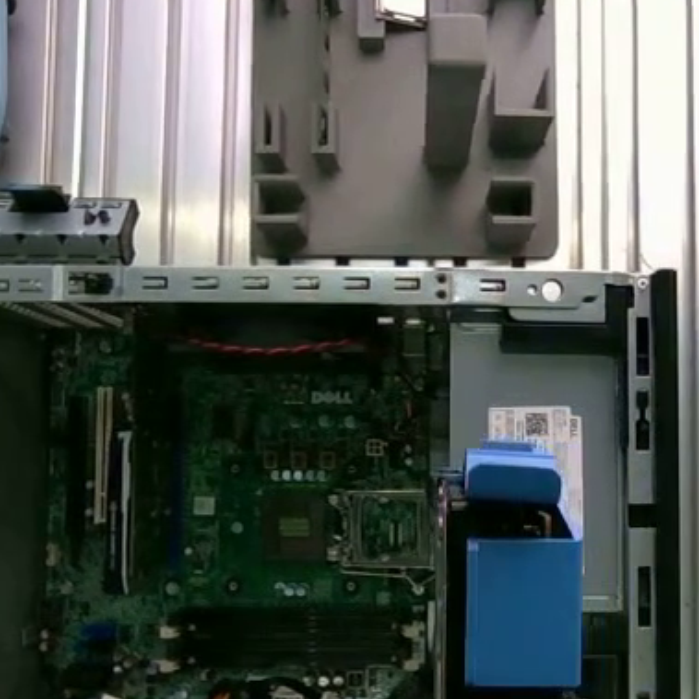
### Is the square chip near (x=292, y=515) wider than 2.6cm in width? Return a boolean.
true

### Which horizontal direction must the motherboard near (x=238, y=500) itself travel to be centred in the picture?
right

